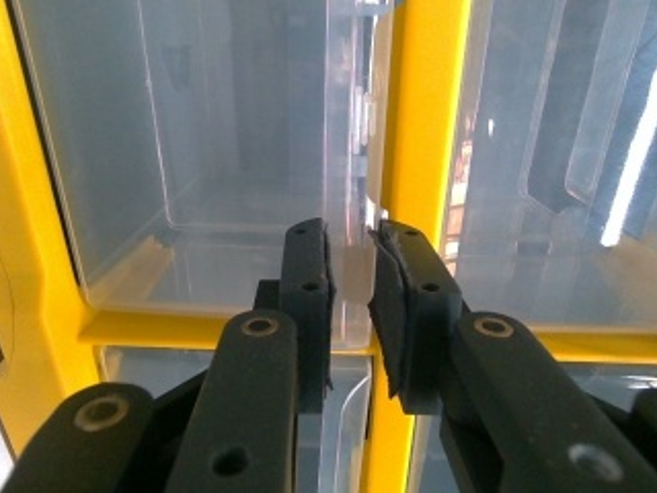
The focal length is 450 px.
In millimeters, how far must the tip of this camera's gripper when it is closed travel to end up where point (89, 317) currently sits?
69

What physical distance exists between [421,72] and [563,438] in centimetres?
6.9

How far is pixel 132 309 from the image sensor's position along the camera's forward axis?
0.114 m

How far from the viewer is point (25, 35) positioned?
9.6 cm

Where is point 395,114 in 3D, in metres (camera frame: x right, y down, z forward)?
(0.014, -0.028, 0.093)

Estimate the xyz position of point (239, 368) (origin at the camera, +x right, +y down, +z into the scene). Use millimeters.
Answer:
(-12, 17, 60)

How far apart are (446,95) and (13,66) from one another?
0.092m

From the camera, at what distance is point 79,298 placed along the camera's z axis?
0.393 feet

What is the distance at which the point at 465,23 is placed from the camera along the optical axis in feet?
0.285

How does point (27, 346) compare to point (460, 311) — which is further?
point (27, 346)

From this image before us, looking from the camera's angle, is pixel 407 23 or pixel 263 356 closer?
pixel 263 356

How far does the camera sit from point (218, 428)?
51mm

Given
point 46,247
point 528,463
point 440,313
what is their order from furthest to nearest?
point 46,247, point 440,313, point 528,463

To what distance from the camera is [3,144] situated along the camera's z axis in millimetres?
94

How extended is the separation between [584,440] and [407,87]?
0.068m

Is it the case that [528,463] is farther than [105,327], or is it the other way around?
[105,327]

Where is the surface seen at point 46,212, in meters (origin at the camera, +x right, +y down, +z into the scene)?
(-0.068, -0.008, 0.105)

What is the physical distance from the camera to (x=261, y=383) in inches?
2.29

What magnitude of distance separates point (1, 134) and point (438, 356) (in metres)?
0.100

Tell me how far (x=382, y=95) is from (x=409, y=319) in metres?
0.047

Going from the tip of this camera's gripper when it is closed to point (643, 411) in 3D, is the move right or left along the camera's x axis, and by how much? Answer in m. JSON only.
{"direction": "right", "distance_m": 0.034}

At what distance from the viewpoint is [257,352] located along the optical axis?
64mm

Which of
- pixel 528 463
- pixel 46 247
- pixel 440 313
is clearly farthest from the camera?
pixel 46 247

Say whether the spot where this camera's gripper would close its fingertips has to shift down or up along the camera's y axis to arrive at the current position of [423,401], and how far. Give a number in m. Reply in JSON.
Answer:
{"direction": "down", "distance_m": 0.021}

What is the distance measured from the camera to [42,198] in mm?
103

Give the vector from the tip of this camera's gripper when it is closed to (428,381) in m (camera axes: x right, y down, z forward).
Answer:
(0.012, 0.017, -0.033)

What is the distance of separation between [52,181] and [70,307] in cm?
3.3
